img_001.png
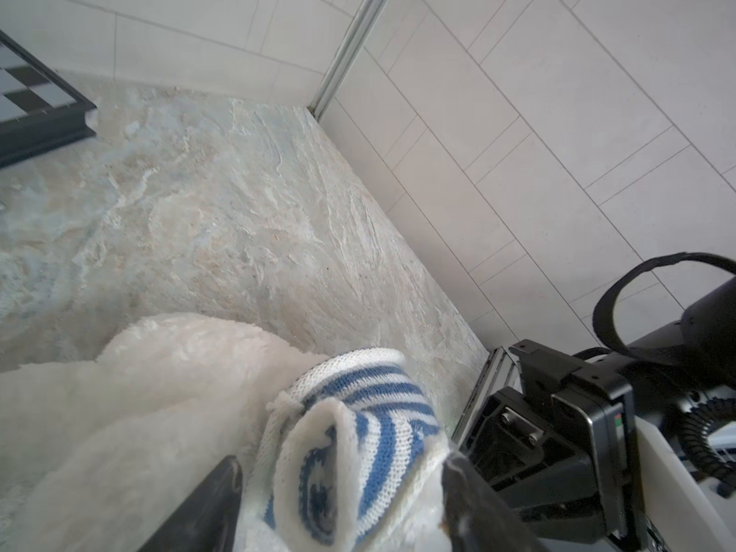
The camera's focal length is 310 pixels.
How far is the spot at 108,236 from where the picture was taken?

32.1 cm.

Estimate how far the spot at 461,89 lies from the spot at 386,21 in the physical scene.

22.1 cm.

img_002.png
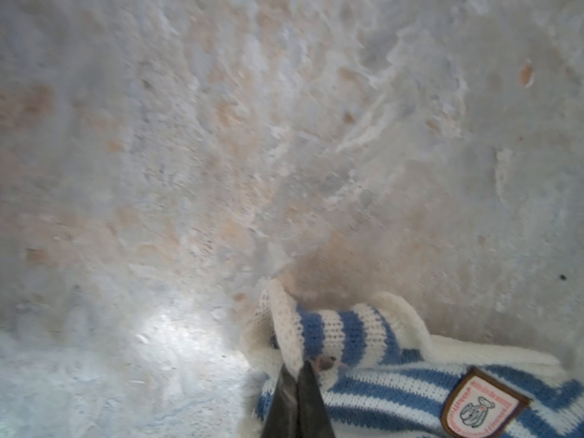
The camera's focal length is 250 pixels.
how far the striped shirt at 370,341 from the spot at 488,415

8.1 cm.

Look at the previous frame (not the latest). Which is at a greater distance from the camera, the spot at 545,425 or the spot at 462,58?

The spot at 462,58.

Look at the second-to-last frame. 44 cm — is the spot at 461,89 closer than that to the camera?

Nope.

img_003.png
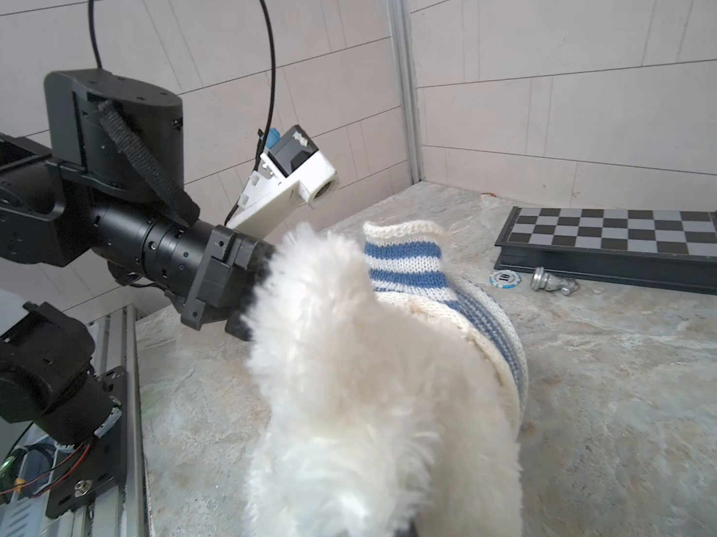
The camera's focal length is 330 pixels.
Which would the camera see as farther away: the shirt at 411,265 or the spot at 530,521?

The spot at 530,521.

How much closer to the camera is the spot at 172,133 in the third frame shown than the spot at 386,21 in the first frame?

48.2 cm.

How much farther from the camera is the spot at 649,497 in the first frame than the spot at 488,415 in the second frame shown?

3.5 cm.

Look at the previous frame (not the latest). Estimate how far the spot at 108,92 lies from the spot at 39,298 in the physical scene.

9.3 cm.

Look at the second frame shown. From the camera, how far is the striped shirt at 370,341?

9.8 cm.

